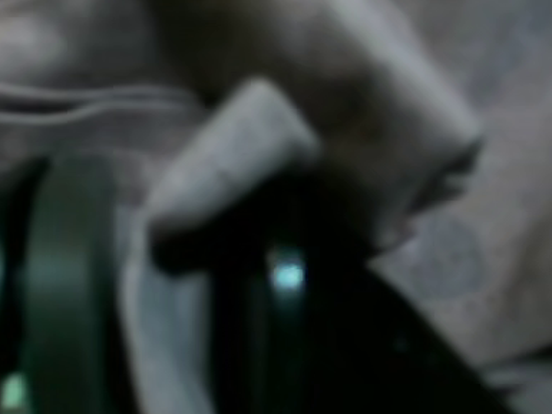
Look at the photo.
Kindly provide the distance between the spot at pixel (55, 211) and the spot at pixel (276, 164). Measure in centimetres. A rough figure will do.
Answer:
about 3 cm
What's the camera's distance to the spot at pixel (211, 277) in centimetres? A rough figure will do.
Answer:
about 10 cm
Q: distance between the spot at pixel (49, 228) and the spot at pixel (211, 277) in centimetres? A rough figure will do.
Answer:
about 2 cm
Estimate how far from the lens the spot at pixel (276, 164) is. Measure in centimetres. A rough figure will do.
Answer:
about 10 cm
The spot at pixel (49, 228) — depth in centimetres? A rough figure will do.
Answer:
about 9 cm
